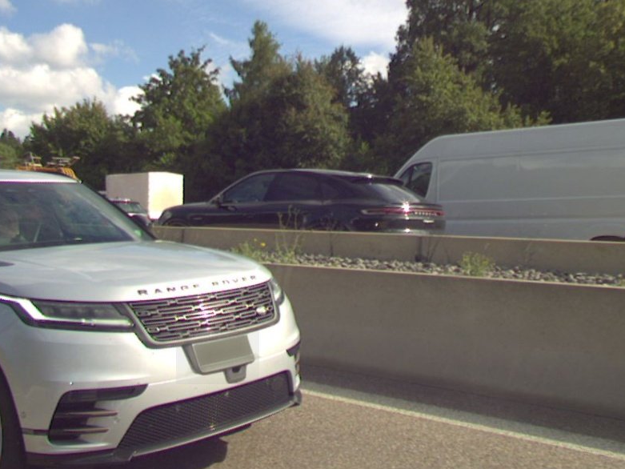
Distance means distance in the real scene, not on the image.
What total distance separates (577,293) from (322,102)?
1734 inches

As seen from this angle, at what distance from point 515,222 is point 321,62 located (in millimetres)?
62060

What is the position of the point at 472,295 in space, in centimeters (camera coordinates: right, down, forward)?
(121, 44, 615)

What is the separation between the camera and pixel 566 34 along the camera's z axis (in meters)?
48.7

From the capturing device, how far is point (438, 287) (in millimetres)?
6324

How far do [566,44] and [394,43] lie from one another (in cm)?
1559

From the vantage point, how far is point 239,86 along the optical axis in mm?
62997

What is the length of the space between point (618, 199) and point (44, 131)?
57.2 m

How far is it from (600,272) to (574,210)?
17.9 feet

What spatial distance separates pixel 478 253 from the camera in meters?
7.47

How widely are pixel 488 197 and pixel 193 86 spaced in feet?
151

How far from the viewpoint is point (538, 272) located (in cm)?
682

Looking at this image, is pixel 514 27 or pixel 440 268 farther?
pixel 514 27

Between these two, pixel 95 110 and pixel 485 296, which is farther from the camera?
pixel 95 110

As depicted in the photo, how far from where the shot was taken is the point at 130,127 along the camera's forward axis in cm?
5670

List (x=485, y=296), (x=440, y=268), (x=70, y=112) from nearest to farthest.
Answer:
1. (x=485, y=296)
2. (x=440, y=268)
3. (x=70, y=112)

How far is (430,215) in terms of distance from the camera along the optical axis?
405 inches

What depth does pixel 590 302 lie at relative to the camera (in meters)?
5.56

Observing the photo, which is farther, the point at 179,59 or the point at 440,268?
the point at 179,59

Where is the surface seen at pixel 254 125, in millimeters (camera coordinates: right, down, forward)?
(-3567, -6500, 48362)

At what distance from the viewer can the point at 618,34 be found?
1791 inches

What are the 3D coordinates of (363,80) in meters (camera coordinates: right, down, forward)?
(3.89, -11.42, 60.46)

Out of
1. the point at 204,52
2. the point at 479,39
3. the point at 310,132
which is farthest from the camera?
the point at 204,52
